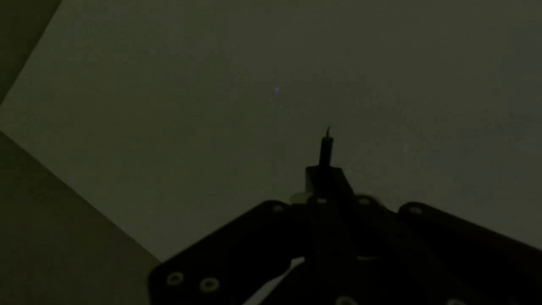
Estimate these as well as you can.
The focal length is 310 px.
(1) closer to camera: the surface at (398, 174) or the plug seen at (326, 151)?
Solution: The plug seen at (326, 151), I think.
